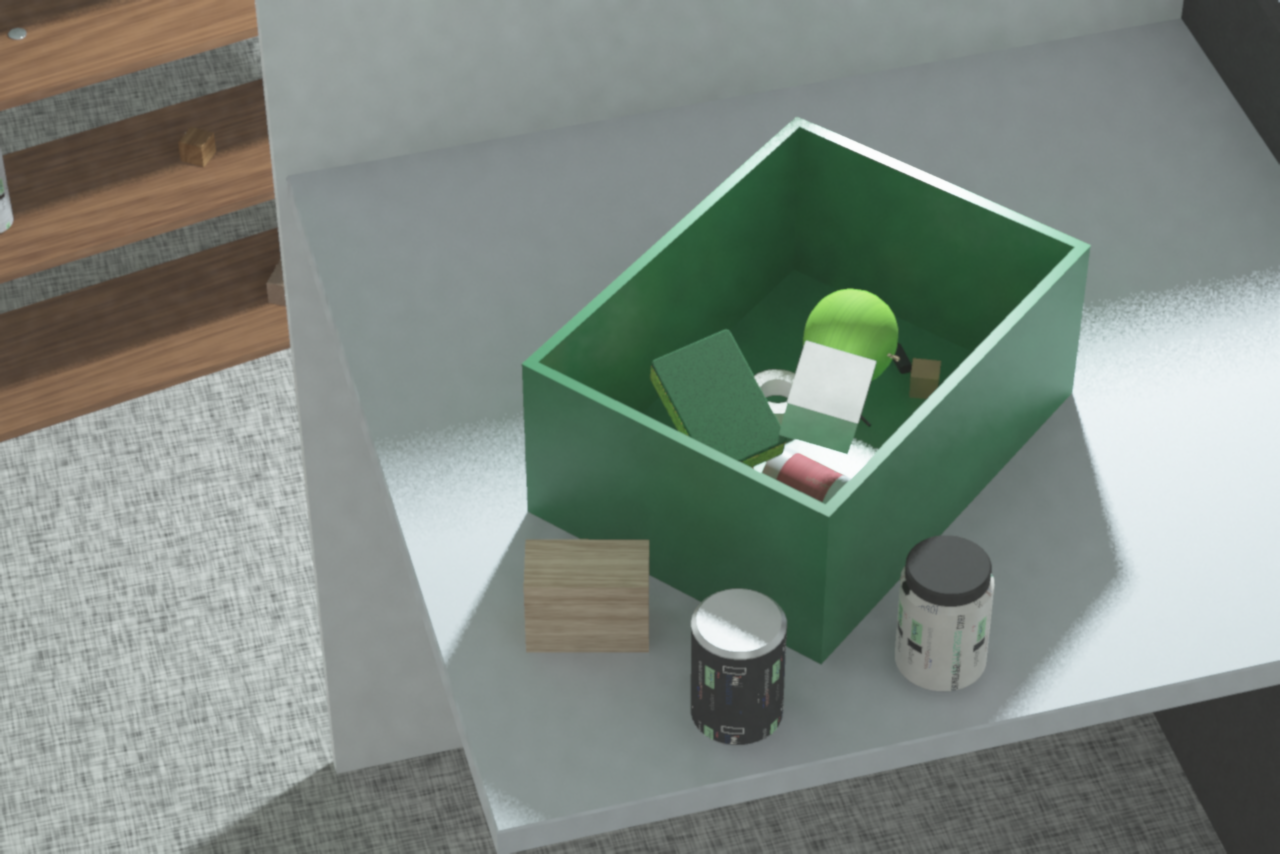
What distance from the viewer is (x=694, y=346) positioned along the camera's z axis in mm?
2715

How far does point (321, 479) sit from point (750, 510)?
90.0 cm

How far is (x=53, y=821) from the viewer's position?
365.4cm

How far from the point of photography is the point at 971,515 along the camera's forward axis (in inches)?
109.24

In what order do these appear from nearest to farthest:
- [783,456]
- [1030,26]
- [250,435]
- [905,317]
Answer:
1. [783,456]
2. [905,317]
3. [1030,26]
4. [250,435]

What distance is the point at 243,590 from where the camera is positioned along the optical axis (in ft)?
12.83

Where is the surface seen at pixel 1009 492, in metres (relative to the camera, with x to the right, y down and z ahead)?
(0.316, 0.056, 2.795)

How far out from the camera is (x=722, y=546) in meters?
2.64

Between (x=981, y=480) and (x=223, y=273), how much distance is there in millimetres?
1760

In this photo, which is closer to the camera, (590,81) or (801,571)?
(801,571)

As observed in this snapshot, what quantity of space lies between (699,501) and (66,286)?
6.191ft

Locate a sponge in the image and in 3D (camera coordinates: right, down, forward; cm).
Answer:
(718, 400), at (6.5, -2.2, 269.6)

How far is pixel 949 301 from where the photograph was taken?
114.18 inches

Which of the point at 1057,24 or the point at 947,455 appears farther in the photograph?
the point at 1057,24

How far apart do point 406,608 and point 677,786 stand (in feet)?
3.40

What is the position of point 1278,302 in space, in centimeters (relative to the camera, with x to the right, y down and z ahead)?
(58.0, -11.3, 297.2)

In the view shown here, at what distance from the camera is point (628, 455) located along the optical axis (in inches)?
104.18

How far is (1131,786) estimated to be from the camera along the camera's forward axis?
3687mm
